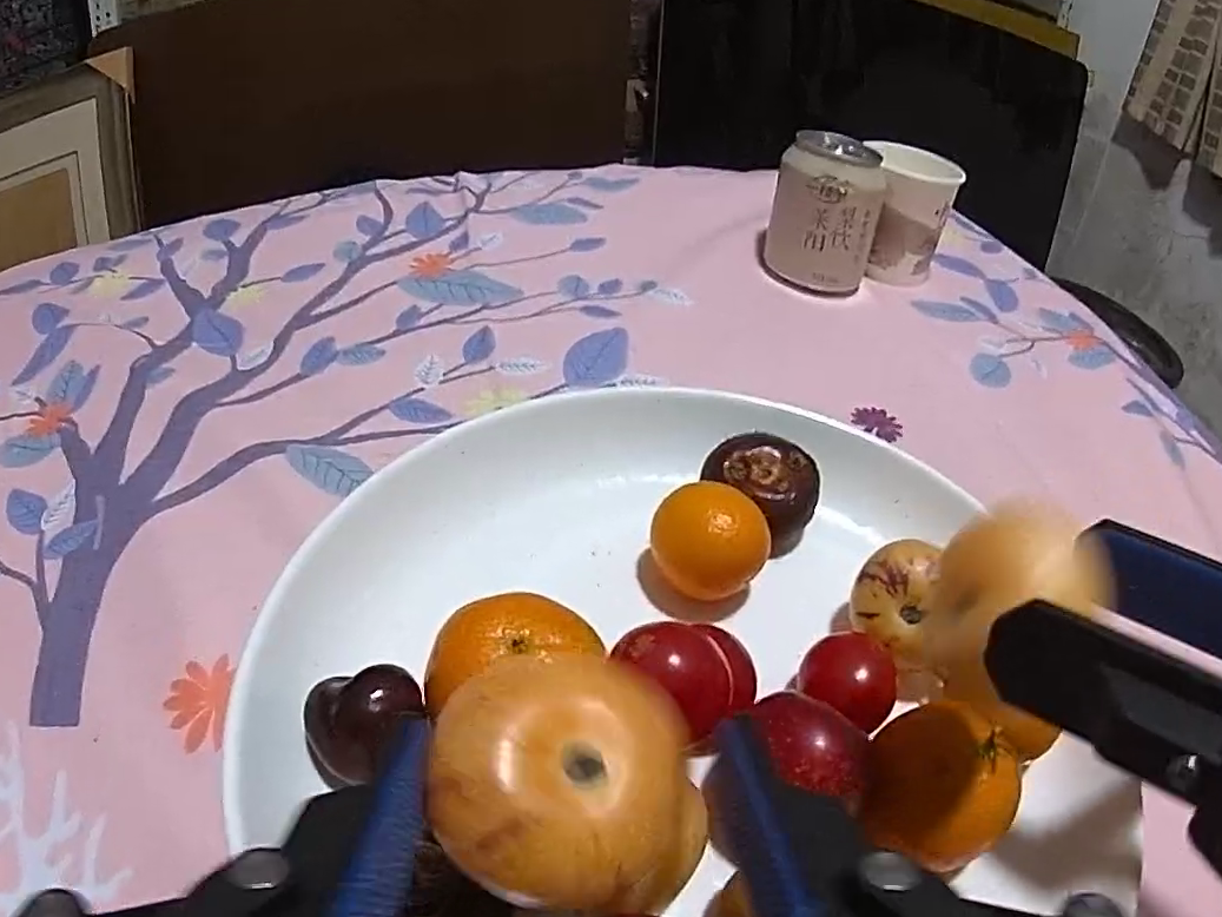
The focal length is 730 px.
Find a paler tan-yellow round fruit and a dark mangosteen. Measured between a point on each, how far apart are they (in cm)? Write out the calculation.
Paler tan-yellow round fruit: at (1005, 580), depth ~ 10.9 cm
Dark mangosteen: at (761, 476), depth ~ 23.7 cm
Difference in the image plane ~ 3.3 cm
Depth difference = 23.7 - 10.9 = 12.8 cm
Straight-line distance = sqrt(difference in the image plane**2 + depth difference**2) = sqrt(3.3**2 + 12.8**2) = 13.2 cm
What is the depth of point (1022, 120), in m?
1.100
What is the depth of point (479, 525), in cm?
23.4
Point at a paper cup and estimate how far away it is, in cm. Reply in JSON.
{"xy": [915, 211], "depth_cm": 37.8}
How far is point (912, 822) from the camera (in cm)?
15.3
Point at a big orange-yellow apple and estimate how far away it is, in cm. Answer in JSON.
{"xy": [565, 792], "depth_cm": 10.3}
